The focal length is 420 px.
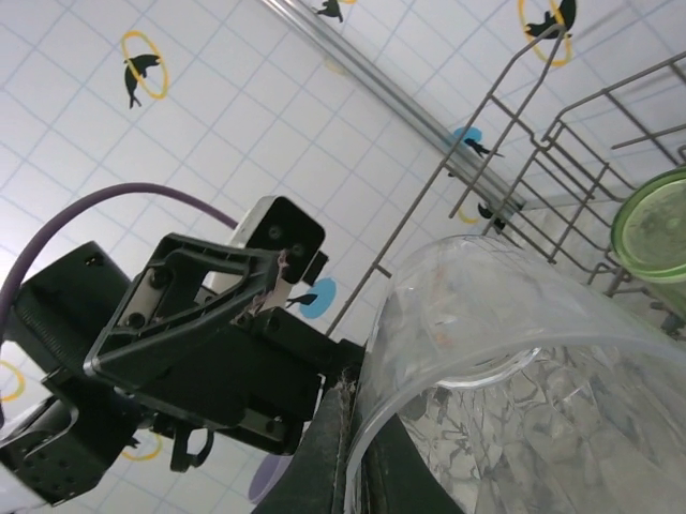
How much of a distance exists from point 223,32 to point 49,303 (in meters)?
0.631

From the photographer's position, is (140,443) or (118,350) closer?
(118,350)

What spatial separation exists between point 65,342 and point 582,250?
0.565 metres

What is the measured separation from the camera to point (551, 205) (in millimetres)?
687

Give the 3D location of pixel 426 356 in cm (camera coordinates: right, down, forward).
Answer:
(1.3, 1.6, 7.0)

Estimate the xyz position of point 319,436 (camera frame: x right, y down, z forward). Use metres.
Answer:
(-0.004, 0.030, 0.069)

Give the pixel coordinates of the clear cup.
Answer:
(515, 353)

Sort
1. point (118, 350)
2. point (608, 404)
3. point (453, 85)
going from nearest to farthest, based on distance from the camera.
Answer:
point (608, 404) < point (118, 350) < point (453, 85)

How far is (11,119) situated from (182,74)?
0.271m

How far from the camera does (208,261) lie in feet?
0.550

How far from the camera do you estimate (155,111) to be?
0.694 m

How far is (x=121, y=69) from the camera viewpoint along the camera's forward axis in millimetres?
679

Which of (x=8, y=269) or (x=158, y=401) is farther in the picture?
(x=8, y=269)

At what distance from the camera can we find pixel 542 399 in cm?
13.7

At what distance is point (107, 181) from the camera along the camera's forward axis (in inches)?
26.95

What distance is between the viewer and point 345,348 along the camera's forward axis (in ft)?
0.801

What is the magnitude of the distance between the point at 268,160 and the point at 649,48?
0.546m

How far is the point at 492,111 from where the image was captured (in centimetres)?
64.0
